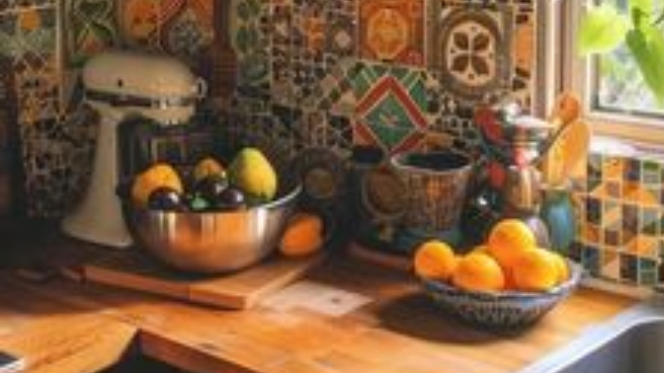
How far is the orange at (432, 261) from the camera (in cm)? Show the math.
Edge pixels: (412, 261), (457, 261)
True size: about 6.3 cm
Size in the image = 457 - 412 = 45 px
Focal length: about 1270 px
Depth = focal length * true size / size in the image = 1270 * 6.3 / 45 = 177.8 cm
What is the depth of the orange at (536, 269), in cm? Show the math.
Edge pixels: (510, 271), (562, 271)
True size: about 7.1 cm
Size in the image = 562 - 510 = 52 px
Depth = focal length * true size / size in the image = 1270 * 7.1 / 52 = 173.4 cm
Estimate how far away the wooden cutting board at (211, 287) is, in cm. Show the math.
Edge pixels: (69, 274), (306, 274)
True size: about 35.7 cm
Size in the image = 306 - 69 = 237 px
Depth = focal length * true size / size in the image = 1270 * 35.7 / 237 = 191.3 cm
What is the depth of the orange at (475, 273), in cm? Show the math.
Edge pixels: (452, 276), (505, 276)
True size: about 7.1 cm
Size in the image = 505 - 452 = 53 px
Depth = focal length * true size / size in the image = 1270 * 7.1 / 53 = 170.1 cm
